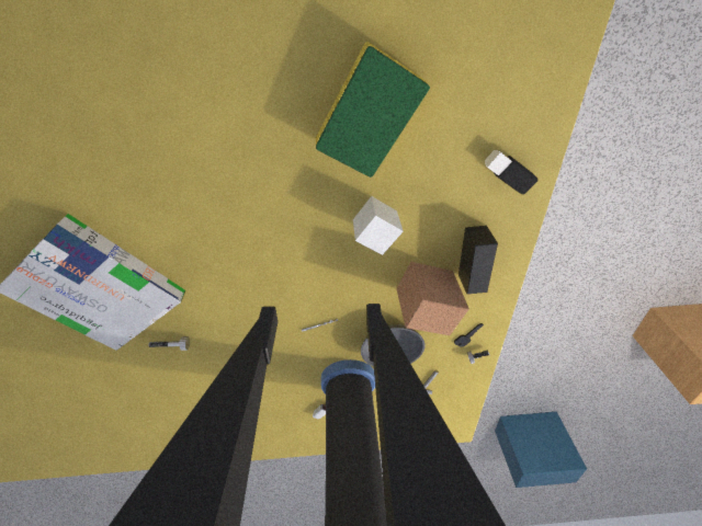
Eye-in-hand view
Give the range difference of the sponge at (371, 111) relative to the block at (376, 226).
approximately -5.9 centimetres
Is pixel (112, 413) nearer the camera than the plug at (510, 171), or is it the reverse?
the plug at (510, 171)
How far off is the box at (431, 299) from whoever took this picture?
approximately 42.3 centimetres
